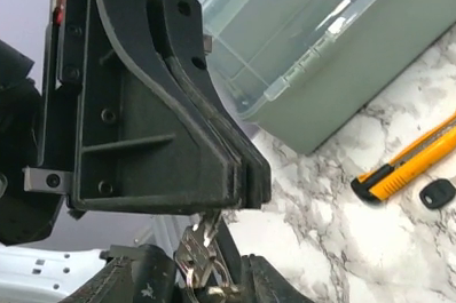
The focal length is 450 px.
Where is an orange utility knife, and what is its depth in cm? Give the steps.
Pixel: (375, 186)
Opposite edges: (420, 137), (437, 161)
Span in the image = √((437 − 420)² + (161 − 137)²) = 29 px
True span ≈ 2.8 cm
Distance = focal length × true span / span in the image = 450 × 2.8 / 29 = 43.4 cm
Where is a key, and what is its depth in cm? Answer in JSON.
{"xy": [440, 190], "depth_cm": 38.6}
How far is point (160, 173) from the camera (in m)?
0.158
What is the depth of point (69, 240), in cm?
75.8
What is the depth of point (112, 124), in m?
0.186
